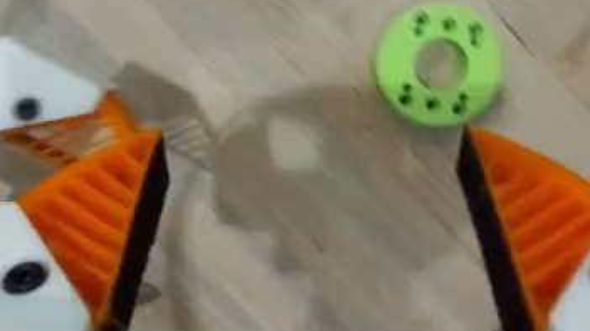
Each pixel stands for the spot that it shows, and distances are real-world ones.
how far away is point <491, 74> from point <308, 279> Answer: 19.8 centimetres.
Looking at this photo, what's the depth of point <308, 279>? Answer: 46.1 centimetres.
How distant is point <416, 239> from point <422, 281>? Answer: 3.2 centimetres.
